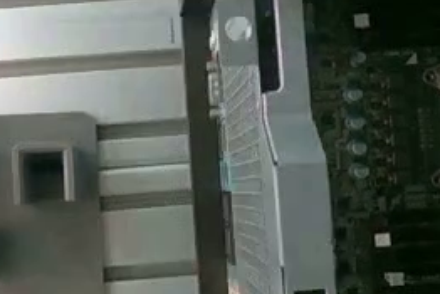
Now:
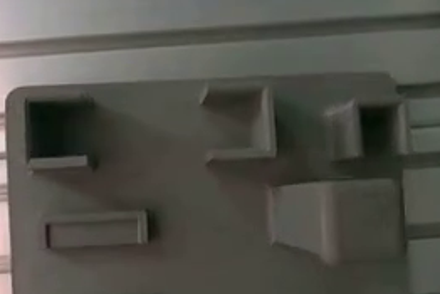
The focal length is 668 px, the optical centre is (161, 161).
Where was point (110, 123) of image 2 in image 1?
out of view
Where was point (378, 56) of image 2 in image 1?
[83, 96]
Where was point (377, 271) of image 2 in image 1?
out of view
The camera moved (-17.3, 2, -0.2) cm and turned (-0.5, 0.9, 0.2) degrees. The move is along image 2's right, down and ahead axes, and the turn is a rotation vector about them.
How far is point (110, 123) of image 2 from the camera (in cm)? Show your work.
Same point in image 1: out of view, so can't triangulate
Depth ≈ 36.5 cm
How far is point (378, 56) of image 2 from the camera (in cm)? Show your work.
Same point in image 1: (83, 96)
Lens distortion: small
Without the rotation = (83, 96) rotated by (0.5, -0.9, -0.2) degrees = (72, 90)
Disparity in x = 72 - 378 = -306 px
Pixels from centre = 72 - 161 = -89 px
Depth = (focal length * move right - pixels from centre * move ahead) / disparity = (668 * (-17.3) - (-89) * (-0.2)) / (-306) = (-11556.4 - 17.8) / (-306) = -11574.2 / (-306) = 37.8 cm
